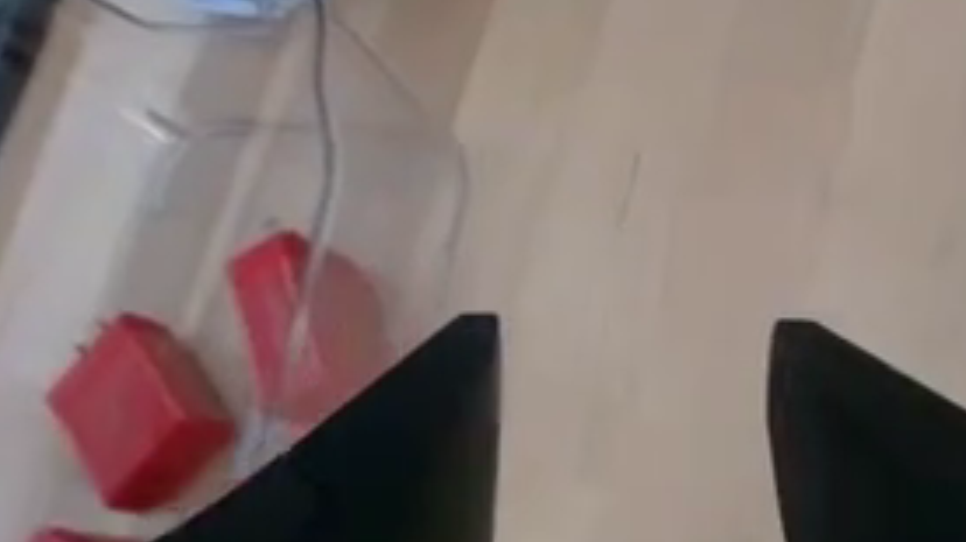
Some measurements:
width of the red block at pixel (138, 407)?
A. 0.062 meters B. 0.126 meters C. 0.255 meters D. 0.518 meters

A

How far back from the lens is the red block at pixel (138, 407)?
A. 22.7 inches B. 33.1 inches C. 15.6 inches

C

